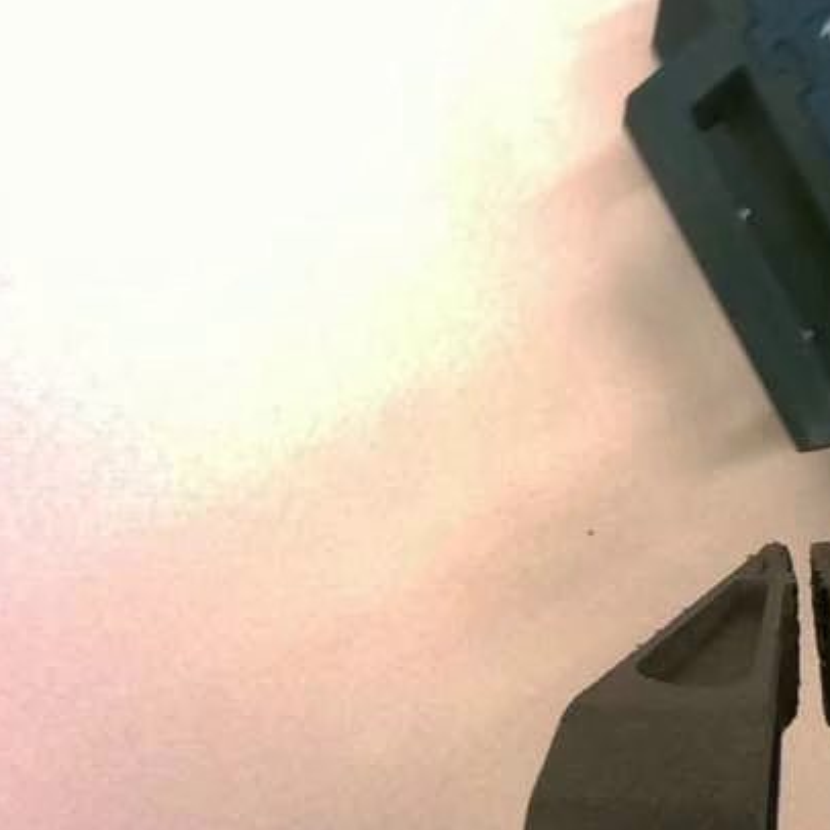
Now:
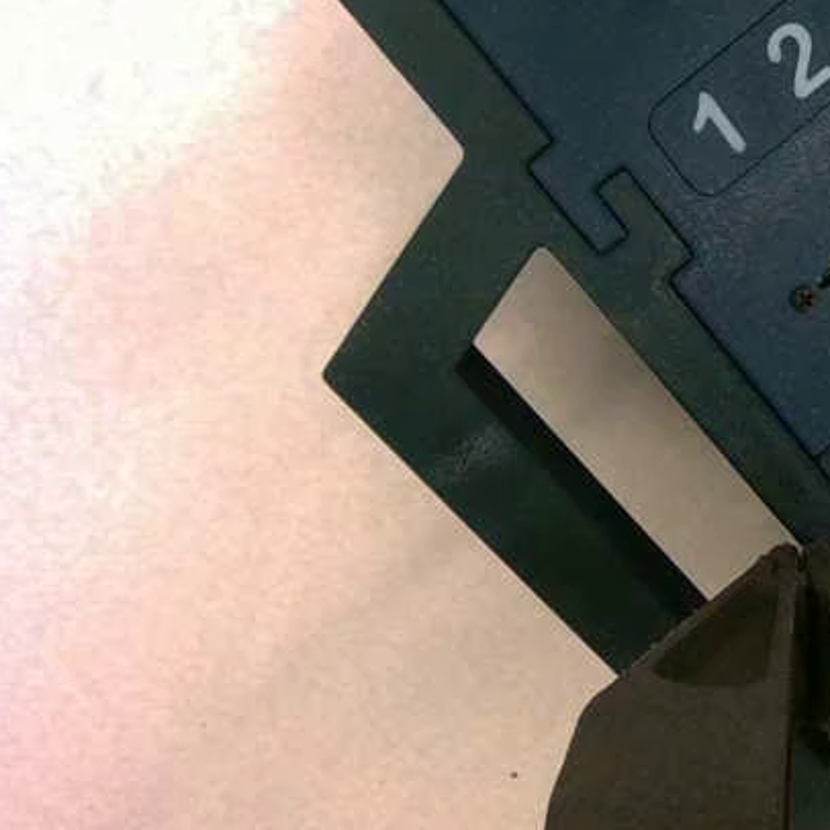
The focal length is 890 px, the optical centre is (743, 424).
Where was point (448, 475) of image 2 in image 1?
[674, 158]
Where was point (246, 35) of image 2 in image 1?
[564, 31]
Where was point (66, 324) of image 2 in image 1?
[414, 154]
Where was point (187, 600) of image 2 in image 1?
[419, 339]
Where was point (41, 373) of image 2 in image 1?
[389, 178]
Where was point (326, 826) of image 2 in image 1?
[450, 535]
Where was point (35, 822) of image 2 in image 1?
[263, 473]
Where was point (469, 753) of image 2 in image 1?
[565, 503]
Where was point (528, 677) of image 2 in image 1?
[620, 455]
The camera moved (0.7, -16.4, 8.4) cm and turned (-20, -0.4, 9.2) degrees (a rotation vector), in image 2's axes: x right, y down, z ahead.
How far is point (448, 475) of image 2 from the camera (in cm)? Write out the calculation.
In image 1: (674, 158)
Lens distortion: small
Without the rotation = (674, 158) rotated by (20, 0.4, -9.2) degrees = (590, -218)
Parallax in y = -218 − 475 = -693 px
Pixels from centre = -218 − 424 = -642 px
Depth = (focal length × move down − pixels from centre × move ahead) ÷ parallax = (890 × (-16.4) − (-642) × 8.4) ÷ (-693) = (-14596 − (-5392.8)) ÷ (-693) = -9203.2 ÷ (-693) = 13.3 cm
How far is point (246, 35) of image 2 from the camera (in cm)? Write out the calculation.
In image 1: (564, 31)
Lens distortion: small
Without the rotation = (564, 31) rotated by (20, 0.4, -9.2) degrees = (420, -380)
Parallax in y = -380 − 35 = -415 px
Pixels from centre = -380 − 424 = -804 px
Depth = (focal length × move down − pixels from centre × move ahead) ÷ parallax = (890 × (-16.4) − (-804) × 8.4) ÷ (-415) = (-14596 − (-6753.6)) ÷ (-415) = -7842.4 ÷ (-415) = 18.9 cm
